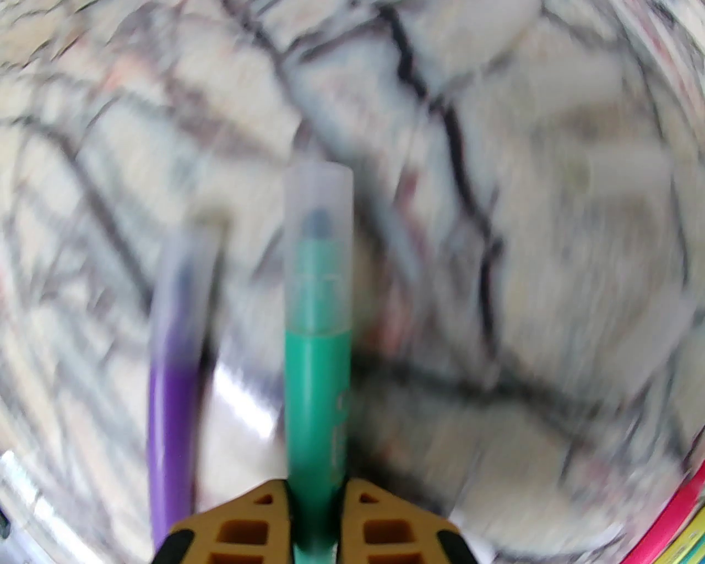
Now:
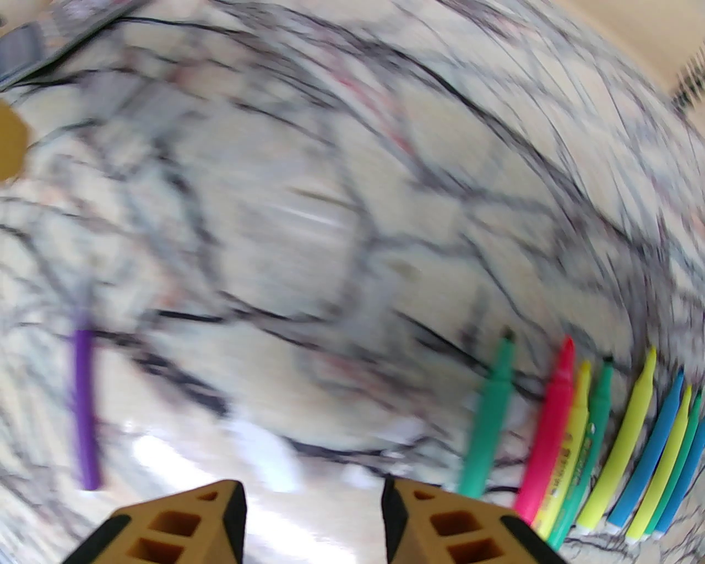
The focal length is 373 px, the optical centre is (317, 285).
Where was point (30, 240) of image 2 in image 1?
[77, 151]
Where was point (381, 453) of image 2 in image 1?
[578, 559]
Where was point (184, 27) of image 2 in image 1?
out of view
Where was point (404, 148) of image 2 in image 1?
out of view
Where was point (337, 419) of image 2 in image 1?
[563, 532]
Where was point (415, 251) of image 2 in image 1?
out of view
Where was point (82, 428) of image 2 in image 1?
[165, 511]
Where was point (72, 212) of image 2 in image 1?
[163, 104]
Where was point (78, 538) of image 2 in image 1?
out of view
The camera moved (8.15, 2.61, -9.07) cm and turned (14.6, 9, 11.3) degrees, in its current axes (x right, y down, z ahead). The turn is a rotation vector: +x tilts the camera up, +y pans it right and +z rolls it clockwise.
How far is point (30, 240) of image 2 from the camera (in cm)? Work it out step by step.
Same point in image 1: (77, 151)
Lens distortion: too large to triangulate
Estimated depth ≈ 18.9 cm
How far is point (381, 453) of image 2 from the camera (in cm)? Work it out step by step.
Same point in image 1: (578, 559)
Lens distortion: too large to triangulate
Estimated depth ≈ 16.0 cm
